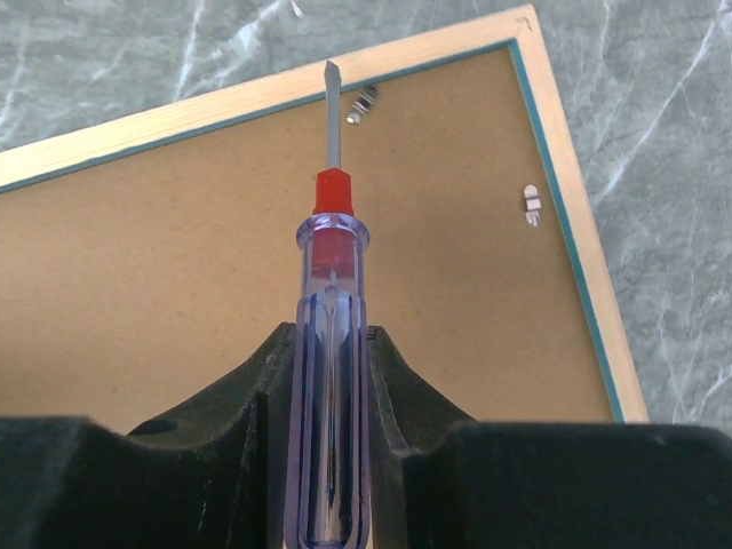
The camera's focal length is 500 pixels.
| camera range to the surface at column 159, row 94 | 25.1 cm. |
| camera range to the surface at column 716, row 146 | 30.4 cm. |
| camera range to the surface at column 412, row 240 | 27.5 cm. |
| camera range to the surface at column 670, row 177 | 30.0 cm. |
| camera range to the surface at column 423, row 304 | 27.8 cm. |
